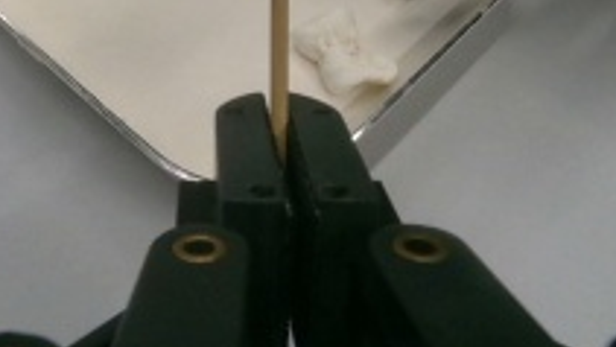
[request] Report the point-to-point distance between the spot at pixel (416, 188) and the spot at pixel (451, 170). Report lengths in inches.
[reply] My estimate is 0.5 inches.
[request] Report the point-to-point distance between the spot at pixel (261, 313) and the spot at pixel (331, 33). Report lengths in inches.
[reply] My estimate is 4.6 inches.
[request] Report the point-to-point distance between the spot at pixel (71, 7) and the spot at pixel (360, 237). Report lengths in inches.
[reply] My estimate is 5.5 inches.
